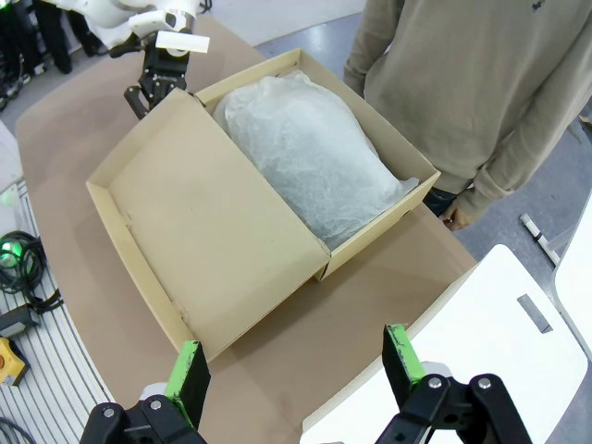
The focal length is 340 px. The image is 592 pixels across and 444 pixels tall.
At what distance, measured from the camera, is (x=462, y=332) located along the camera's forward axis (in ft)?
1.287

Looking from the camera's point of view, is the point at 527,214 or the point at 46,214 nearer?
the point at 46,214

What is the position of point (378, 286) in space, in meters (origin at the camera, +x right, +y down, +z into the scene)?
(0.125, 0.087, 0.492)

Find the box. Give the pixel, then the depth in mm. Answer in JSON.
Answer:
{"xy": [388, 149], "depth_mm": 513}

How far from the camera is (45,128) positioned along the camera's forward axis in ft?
1.965

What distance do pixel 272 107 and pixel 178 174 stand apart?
18.1 centimetres

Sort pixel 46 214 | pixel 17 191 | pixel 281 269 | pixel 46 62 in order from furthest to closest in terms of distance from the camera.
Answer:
pixel 46 62, pixel 17 191, pixel 46 214, pixel 281 269

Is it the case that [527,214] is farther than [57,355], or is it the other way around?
[527,214]

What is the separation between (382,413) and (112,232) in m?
0.441

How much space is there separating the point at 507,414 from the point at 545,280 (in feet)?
5.840

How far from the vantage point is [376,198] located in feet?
1.401

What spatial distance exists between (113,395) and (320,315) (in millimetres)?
336

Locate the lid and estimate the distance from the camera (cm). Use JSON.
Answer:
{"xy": [213, 230], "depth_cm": 43.6}

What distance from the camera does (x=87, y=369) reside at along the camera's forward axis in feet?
1.713

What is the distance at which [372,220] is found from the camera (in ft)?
1.387

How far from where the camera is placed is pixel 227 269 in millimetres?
422

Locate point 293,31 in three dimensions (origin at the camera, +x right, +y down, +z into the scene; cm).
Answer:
(-2.1, -148.0, 221.5)

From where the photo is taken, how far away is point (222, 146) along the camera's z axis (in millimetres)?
447

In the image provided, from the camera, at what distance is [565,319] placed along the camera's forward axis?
506 mm
